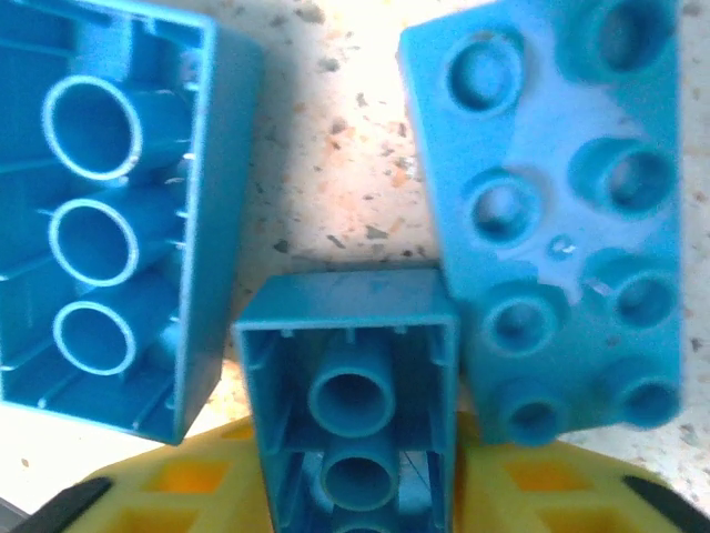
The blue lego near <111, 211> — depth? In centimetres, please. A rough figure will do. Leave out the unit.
6

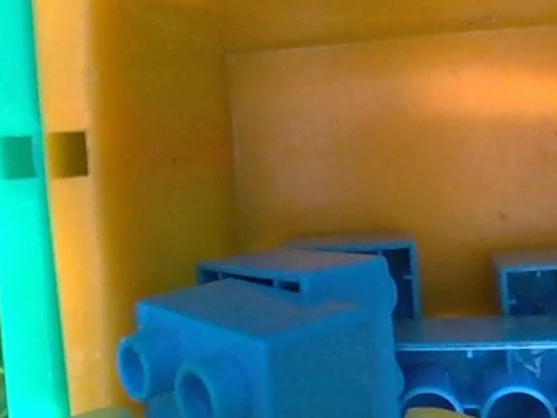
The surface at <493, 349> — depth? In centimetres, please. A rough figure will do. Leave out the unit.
12

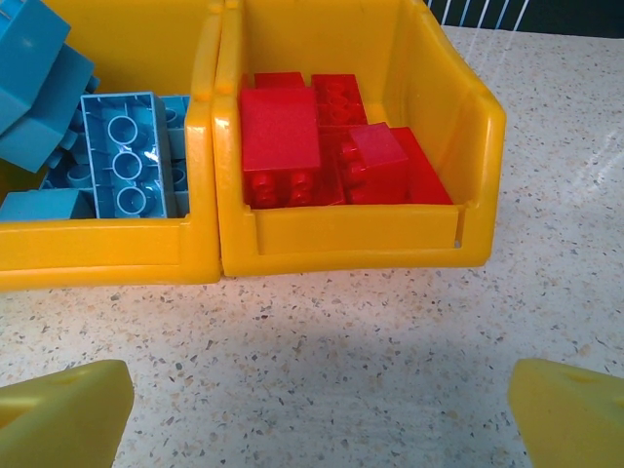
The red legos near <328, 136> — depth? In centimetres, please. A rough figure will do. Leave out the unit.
19

